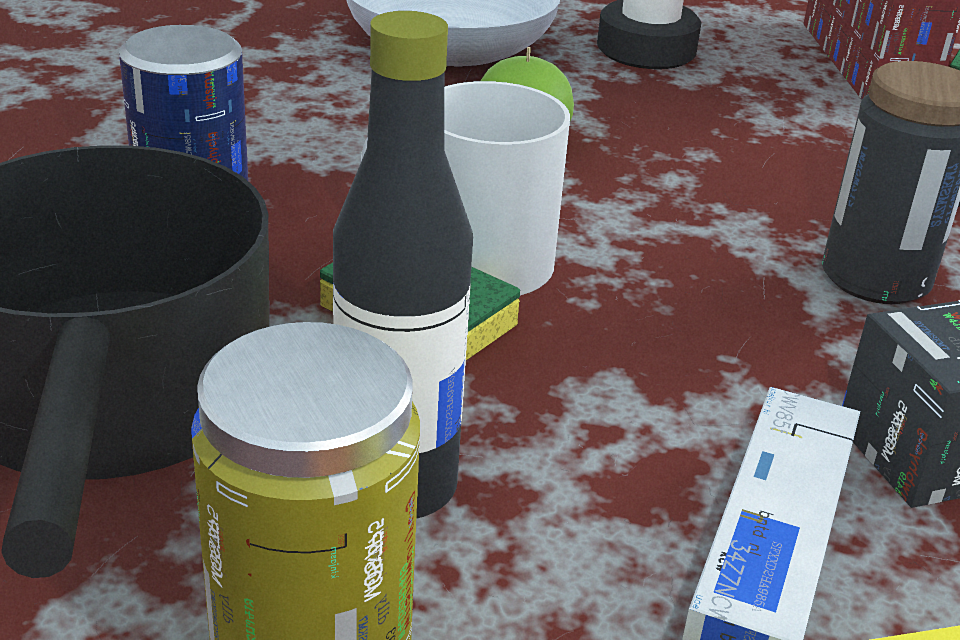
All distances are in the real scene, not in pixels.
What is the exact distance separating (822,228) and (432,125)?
437 millimetres

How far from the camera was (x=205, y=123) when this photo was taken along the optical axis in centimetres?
76.3

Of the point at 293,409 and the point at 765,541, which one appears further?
the point at 765,541

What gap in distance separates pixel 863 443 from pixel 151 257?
40.6 centimetres

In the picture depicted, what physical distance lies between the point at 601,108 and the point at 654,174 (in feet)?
0.380

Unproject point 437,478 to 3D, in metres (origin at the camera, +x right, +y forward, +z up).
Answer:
(-0.020, 0.581, -0.074)

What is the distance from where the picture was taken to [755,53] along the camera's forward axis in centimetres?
111.7

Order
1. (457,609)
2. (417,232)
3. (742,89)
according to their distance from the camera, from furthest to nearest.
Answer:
(742,89), (457,609), (417,232)

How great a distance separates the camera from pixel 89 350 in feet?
1.692

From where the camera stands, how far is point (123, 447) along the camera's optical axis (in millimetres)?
590

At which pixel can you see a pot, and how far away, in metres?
(155, 352), 0.567 metres

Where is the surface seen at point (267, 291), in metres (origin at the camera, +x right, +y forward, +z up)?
(-0.108, 0.635, 0.014)

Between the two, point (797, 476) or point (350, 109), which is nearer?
point (797, 476)

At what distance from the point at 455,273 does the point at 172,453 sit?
0.597 feet

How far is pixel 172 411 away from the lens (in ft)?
1.940

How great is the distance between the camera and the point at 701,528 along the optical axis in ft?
1.947

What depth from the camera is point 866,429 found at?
0.641 meters

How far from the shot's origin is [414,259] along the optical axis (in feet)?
1.669
